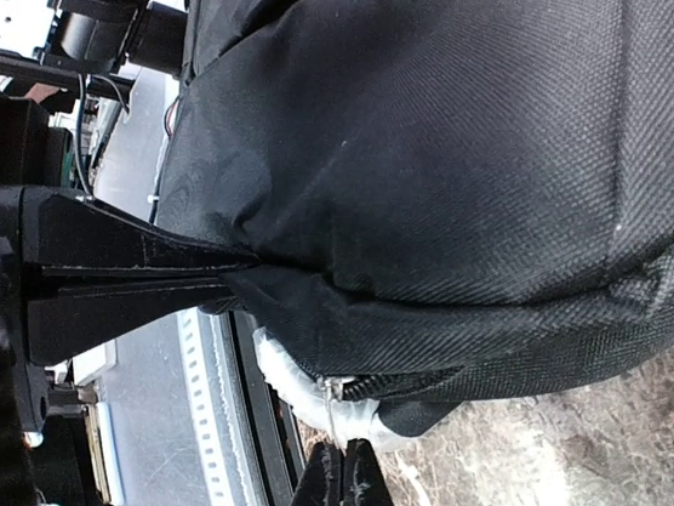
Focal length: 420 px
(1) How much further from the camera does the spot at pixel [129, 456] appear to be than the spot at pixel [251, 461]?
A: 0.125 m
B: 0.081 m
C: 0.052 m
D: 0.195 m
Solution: D
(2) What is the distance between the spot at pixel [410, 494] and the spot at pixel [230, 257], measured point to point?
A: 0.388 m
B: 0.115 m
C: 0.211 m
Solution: B
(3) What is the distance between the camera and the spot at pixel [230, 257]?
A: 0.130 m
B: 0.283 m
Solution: A
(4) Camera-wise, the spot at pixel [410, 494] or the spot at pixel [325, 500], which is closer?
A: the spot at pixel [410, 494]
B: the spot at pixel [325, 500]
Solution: B
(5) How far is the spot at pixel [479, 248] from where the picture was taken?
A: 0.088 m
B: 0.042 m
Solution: A
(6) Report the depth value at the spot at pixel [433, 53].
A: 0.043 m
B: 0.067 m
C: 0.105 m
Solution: C
